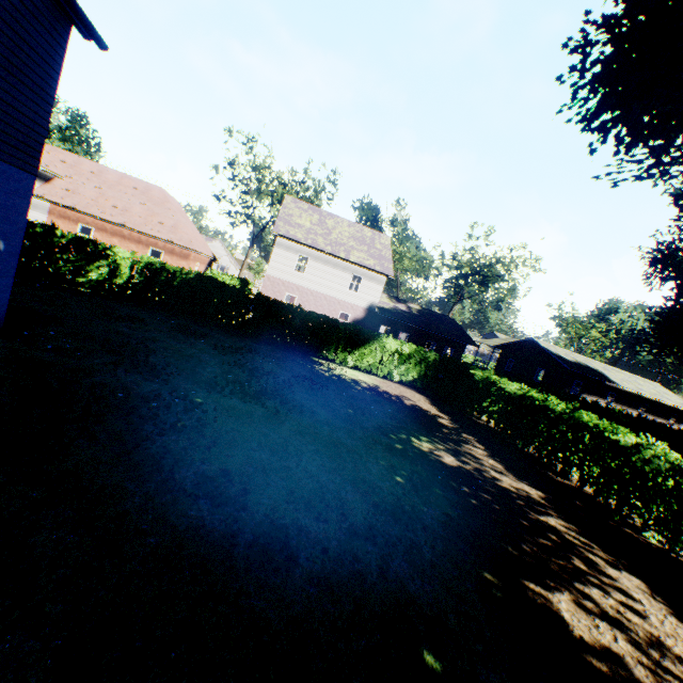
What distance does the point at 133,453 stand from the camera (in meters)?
4.96

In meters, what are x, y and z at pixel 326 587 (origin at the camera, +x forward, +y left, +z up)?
(3.76, 0.17, -2.71)

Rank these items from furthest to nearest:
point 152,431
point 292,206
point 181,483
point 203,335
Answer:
point 292,206 → point 203,335 → point 152,431 → point 181,483

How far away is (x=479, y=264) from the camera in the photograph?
48.8 m

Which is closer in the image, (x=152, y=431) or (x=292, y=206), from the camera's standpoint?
(x=152, y=431)

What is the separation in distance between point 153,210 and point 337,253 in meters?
15.7

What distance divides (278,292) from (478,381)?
61.4ft

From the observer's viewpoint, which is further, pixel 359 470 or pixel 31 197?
pixel 31 197

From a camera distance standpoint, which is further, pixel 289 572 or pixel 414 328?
pixel 414 328

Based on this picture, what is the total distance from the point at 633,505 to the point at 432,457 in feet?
15.7

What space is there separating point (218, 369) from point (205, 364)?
458 millimetres

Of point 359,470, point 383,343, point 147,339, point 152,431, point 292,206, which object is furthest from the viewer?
point 292,206

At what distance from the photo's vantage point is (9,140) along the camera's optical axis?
6574mm

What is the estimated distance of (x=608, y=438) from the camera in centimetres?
953

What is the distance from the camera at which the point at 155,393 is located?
23.5ft

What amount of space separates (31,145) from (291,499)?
887 cm

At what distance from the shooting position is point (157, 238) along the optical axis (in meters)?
26.4

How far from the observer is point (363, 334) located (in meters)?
17.4

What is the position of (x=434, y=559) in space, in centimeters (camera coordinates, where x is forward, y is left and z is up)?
(486, -133, -310)

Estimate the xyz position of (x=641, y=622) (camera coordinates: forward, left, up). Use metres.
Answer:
(5.02, -4.42, -4.13)

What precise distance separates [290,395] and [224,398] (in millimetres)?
2364

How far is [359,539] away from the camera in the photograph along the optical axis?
4.74 meters

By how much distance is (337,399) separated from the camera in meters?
11.4
